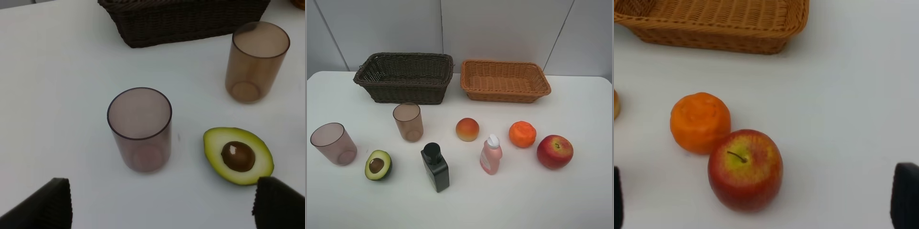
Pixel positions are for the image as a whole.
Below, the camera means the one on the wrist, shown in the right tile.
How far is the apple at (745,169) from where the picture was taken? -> 343mm
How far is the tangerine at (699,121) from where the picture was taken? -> 399mm
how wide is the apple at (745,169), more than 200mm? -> no
